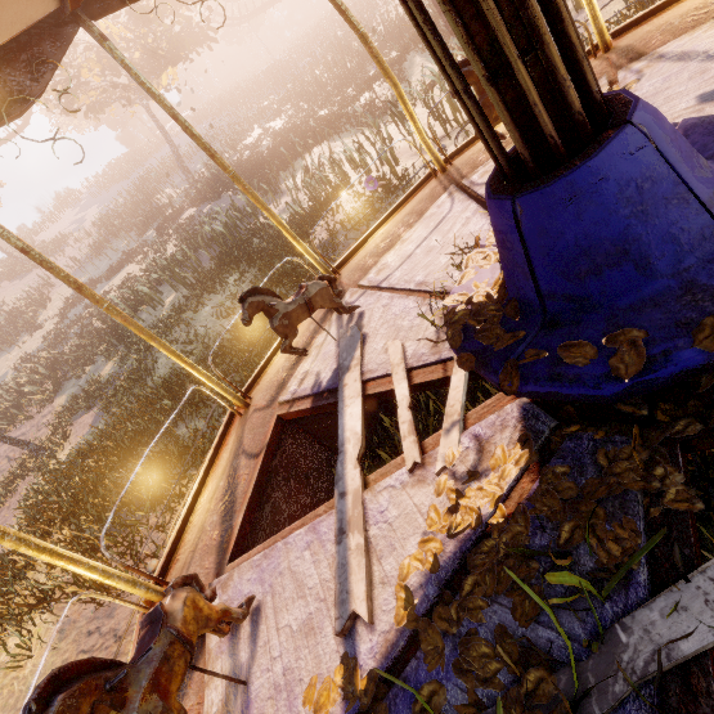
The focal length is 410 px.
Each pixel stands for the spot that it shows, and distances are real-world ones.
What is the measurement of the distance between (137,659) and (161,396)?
26.5 feet

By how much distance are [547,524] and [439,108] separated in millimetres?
11980

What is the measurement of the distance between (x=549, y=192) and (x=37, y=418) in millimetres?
19934

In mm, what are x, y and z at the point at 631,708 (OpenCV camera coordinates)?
(832, 1065, 1227)

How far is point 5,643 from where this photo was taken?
5532 millimetres

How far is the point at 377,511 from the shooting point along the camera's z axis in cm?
242

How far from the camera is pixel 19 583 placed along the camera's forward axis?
674cm

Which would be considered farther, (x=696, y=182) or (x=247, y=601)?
(x=247, y=601)

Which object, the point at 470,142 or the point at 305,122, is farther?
the point at 305,122

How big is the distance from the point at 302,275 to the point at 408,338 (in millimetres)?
6771

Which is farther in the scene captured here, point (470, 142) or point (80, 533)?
point (80, 533)

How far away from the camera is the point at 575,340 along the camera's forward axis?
1.57 metres

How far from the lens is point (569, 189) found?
55.9 inches

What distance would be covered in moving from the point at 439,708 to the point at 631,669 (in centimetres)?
72

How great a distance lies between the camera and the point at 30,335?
28150 millimetres

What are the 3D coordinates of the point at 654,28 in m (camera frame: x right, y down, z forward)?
(2.73, -3.01, 3.74)

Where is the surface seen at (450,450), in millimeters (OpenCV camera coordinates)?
(530, 528, 2303)

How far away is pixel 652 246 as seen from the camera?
1.42 m

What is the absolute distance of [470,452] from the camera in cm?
225

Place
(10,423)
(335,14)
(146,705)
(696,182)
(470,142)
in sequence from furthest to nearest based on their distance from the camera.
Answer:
(335,14) > (10,423) > (470,142) > (146,705) > (696,182)

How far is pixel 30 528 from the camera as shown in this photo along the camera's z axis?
7.83 m

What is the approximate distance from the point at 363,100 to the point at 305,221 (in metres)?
12.1

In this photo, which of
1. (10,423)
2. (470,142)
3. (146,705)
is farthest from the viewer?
(10,423)
